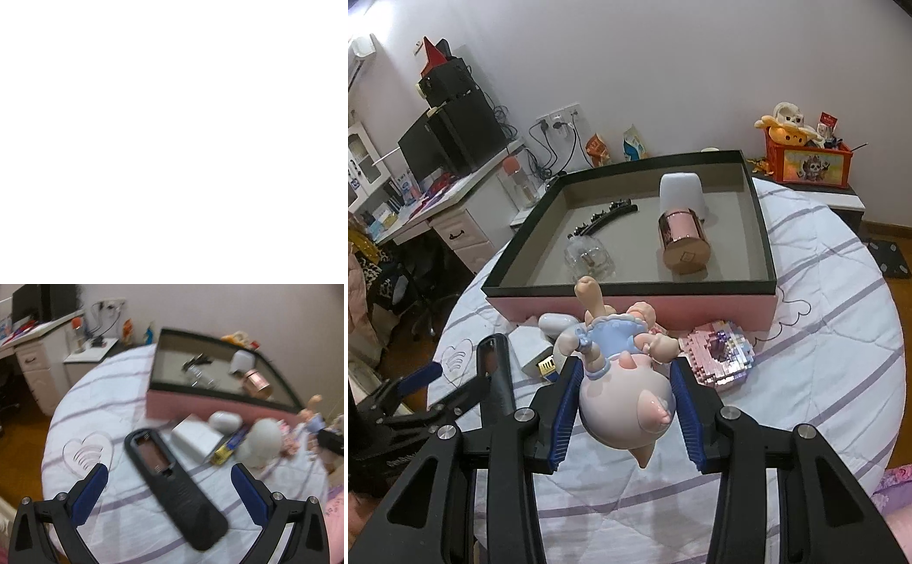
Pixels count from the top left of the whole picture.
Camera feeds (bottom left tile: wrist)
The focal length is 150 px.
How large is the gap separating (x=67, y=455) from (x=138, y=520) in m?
0.106

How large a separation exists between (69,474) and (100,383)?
15.4 cm

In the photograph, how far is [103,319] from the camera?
0.864 meters

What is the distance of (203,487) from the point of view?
148 mm

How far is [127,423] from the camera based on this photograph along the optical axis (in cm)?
18.2

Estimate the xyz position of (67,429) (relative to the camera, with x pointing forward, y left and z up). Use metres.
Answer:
(0.157, 0.133, -0.008)

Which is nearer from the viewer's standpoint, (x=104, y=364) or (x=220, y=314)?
(x=104, y=364)

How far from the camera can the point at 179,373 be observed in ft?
0.893

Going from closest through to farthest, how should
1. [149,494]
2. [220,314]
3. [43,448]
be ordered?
[149,494] → [43,448] → [220,314]

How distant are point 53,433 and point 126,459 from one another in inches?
4.30

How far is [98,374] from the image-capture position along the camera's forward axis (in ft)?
0.783

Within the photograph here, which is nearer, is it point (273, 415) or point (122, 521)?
point (122, 521)

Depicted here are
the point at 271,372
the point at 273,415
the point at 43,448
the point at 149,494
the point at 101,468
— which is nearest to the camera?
the point at 101,468

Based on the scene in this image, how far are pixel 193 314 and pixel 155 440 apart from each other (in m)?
1.108

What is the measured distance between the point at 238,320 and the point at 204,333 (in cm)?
30.5

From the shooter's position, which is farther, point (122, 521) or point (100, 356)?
point (100, 356)

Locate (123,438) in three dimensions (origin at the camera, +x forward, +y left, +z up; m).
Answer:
(0.168, 0.057, -0.017)

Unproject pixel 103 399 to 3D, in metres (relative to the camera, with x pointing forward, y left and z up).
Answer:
(0.200, 0.099, 0.035)

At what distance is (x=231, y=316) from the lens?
0.866 metres

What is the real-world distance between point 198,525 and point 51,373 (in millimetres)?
1021

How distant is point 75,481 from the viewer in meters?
0.124

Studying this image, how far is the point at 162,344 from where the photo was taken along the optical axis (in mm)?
325

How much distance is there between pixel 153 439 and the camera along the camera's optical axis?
6.68 inches
